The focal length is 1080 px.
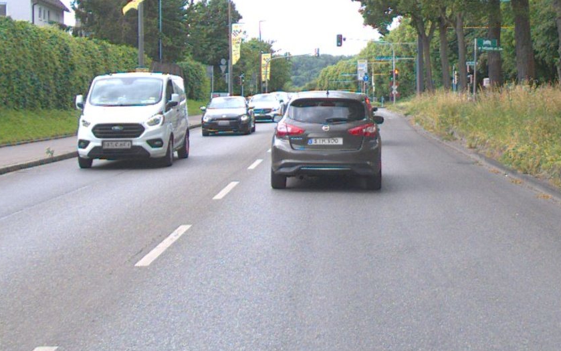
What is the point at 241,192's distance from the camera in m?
16.8

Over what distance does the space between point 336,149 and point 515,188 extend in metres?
3.18

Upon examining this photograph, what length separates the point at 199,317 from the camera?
7483 millimetres

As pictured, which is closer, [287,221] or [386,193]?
[287,221]

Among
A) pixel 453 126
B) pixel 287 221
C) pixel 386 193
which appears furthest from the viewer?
pixel 453 126

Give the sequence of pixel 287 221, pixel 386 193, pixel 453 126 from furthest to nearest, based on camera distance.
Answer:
pixel 453 126, pixel 386 193, pixel 287 221

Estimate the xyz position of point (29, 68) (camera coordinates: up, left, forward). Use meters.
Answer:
(3.71, 9.08, 39.92)

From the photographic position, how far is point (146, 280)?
9.04 m

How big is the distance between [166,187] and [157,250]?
25.4 ft

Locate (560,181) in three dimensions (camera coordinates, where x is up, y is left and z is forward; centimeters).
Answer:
(-11, -435, 1655)

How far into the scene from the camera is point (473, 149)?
2683 centimetres

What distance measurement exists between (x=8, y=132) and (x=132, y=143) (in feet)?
33.6

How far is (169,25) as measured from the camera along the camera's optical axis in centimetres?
7685

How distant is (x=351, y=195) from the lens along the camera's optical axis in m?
16.4

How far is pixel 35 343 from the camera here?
6869 millimetres

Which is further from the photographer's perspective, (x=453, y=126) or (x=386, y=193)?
(x=453, y=126)

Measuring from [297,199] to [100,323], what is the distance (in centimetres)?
841

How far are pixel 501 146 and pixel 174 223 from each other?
42.6ft

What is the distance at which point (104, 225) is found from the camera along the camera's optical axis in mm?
13079

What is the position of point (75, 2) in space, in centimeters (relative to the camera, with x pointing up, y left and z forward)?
(1175, 1449, 7752)

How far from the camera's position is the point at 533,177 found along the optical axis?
18099 mm

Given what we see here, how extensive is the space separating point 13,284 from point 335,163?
799 centimetres
